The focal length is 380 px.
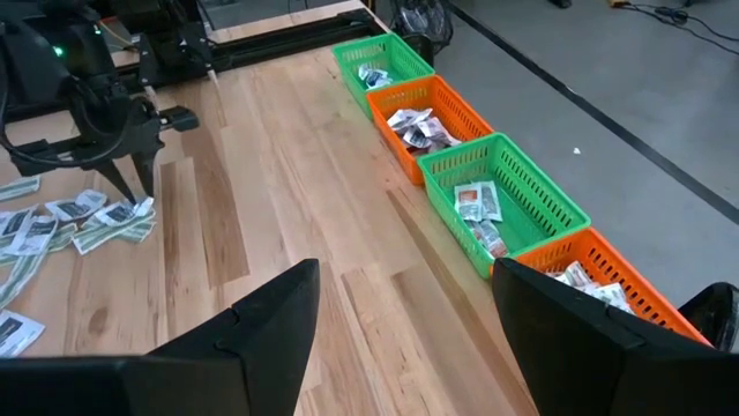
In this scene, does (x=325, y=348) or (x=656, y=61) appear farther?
(x=656, y=61)

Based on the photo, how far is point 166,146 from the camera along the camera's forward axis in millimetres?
547

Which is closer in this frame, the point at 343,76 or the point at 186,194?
the point at 186,194

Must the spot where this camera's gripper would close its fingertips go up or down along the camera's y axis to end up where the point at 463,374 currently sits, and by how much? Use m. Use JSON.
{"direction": "down", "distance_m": 0.125}

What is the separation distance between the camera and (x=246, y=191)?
479 millimetres

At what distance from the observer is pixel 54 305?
383 mm

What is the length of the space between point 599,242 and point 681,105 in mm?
2133

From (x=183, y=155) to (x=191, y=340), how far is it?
0.54 meters

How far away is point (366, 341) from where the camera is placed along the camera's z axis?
0.34m

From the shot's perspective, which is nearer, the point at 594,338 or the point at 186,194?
the point at 594,338

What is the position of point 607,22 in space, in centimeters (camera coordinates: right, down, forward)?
(155.7, -124.8, 249.7)

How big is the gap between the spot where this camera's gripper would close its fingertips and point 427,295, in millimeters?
274

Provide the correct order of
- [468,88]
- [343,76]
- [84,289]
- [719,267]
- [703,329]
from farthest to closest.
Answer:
[468,88]
[719,267]
[343,76]
[84,289]
[703,329]

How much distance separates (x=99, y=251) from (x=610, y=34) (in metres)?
2.93

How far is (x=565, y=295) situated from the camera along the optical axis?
79mm

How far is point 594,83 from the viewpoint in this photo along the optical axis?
2.05m

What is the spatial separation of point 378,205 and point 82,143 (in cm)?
32.8

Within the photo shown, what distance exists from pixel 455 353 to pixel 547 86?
209.4cm

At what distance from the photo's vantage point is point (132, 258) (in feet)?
1.37

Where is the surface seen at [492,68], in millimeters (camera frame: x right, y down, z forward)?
(683, -821, 2202)

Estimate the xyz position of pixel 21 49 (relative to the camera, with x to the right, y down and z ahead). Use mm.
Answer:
(-279, -125, 292)

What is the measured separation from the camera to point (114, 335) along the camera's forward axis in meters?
0.36

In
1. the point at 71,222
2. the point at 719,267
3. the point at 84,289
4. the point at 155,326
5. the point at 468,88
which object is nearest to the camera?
the point at 155,326

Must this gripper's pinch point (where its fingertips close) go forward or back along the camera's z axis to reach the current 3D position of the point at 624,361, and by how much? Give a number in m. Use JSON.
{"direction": "back", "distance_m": 0.051}

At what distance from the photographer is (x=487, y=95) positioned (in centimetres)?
203.1

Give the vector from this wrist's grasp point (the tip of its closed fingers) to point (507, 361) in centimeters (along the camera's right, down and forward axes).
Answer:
(10.4, 11.6, 21.7)

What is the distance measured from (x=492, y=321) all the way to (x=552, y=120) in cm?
178.2
